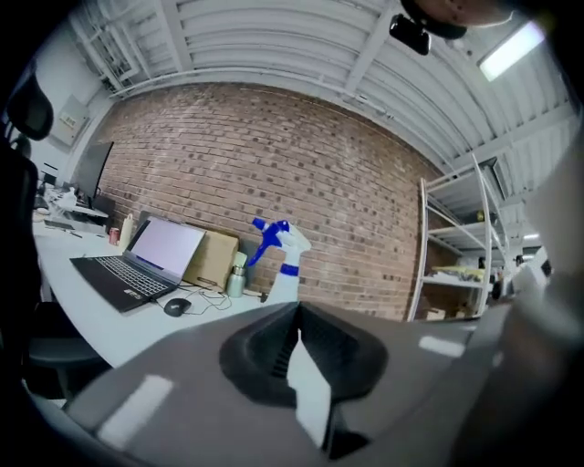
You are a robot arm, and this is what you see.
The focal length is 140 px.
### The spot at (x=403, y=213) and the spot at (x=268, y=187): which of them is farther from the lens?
The spot at (x=403, y=213)

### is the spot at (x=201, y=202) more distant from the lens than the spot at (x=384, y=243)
No

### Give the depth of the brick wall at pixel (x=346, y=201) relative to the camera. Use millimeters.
Around 926 mm

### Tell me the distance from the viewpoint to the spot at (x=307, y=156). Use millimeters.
Around 907 mm

